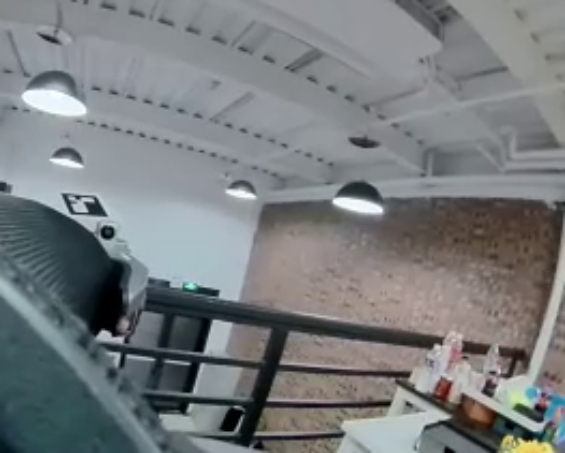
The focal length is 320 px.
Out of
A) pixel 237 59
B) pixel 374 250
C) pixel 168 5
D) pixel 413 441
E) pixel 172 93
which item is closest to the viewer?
pixel 413 441

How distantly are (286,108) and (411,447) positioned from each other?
3861mm

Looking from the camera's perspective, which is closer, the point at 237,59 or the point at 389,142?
the point at 237,59

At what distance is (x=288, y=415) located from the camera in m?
5.076

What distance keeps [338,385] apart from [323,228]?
2526 mm

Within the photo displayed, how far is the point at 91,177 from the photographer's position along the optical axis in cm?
498.2

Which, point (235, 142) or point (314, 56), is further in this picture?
point (235, 142)

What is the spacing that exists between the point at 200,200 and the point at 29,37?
4.078 metres

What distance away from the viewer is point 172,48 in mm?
2631

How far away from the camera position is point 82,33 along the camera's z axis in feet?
7.209

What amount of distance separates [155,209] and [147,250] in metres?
0.788

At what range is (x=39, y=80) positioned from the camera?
5.783ft

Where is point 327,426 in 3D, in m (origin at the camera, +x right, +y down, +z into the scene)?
(0.853, 2.812, 4.488)

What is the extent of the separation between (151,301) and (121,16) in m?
2.635

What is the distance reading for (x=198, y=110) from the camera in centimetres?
450.0

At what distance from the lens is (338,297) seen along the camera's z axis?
523.0cm

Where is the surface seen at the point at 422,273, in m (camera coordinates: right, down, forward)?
(1.730, 0.527, 4.241)

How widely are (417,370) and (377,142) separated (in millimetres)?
2278

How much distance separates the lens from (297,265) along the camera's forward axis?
6163 mm

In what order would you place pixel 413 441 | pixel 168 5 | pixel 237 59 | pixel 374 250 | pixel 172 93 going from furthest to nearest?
1. pixel 374 250
2. pixel 172 93
3. pixel 237 59
4. pixel 168 5
5. pixel 413 441

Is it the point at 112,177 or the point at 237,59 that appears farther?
the point at 112,177

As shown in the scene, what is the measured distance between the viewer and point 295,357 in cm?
544.9

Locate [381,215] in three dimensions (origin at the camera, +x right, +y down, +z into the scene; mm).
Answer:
(1398, -163, 4991)
